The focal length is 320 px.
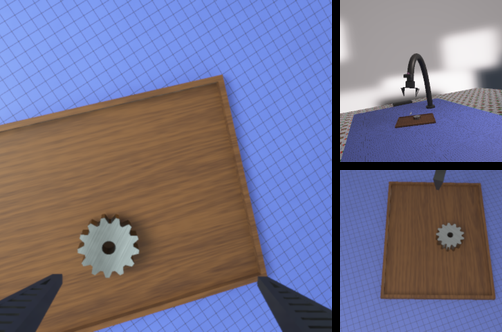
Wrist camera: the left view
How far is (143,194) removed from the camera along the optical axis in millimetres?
329

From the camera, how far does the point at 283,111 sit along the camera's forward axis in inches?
13.89

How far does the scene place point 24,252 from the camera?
31.3 centimetres

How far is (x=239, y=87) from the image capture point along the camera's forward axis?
34.3 cm

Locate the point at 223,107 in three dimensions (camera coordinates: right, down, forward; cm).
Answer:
(5.9, -6.0, 33.2)

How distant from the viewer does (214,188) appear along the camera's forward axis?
0.341 metres

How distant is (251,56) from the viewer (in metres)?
0.344

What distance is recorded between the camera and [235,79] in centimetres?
34.2

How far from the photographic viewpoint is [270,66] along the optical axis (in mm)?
348

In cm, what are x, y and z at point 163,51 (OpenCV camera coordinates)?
(-0.3, -11.7, 32.8)

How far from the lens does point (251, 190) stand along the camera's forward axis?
35.1 cm

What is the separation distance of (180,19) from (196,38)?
2.5 centimetres

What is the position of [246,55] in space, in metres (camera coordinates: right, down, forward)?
(0.085, -0.116, 0.343)
